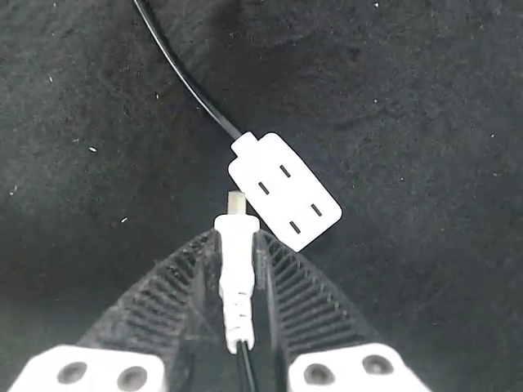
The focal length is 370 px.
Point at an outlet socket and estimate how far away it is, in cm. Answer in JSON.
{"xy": [285, 190], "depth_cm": 16.1}
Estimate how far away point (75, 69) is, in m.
0.176
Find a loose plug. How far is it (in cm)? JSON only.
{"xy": [235, 270], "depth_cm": 12.3}
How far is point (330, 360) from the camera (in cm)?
7.4
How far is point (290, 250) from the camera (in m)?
0.115
